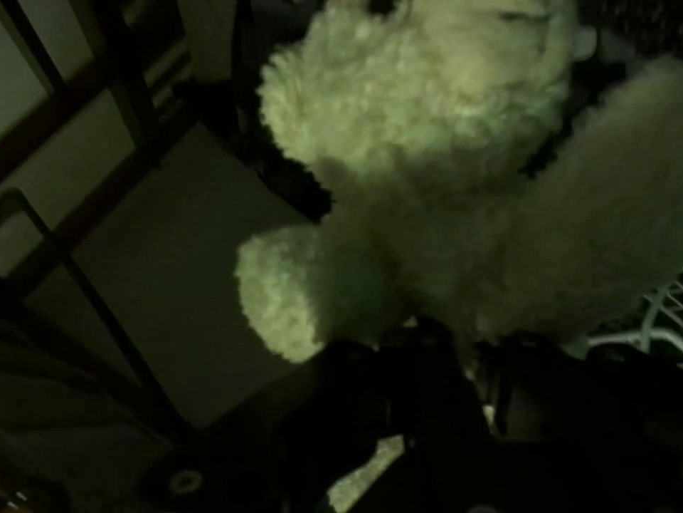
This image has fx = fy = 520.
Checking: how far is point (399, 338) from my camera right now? 5.6 inches
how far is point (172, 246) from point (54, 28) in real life 24.5 inches
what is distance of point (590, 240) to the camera 4.9 inches
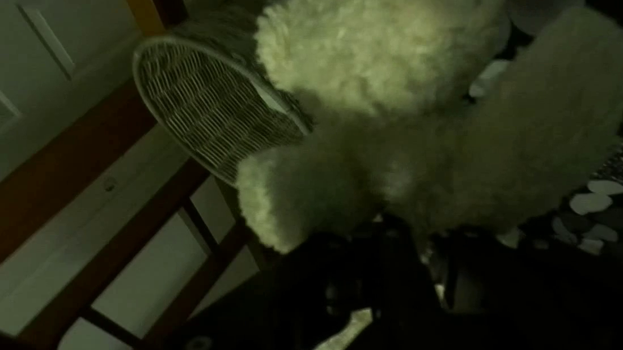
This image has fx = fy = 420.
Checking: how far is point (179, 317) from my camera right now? 50.3 inches
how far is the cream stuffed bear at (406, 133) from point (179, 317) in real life 51.3 inches
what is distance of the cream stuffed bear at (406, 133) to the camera 5.0 inches
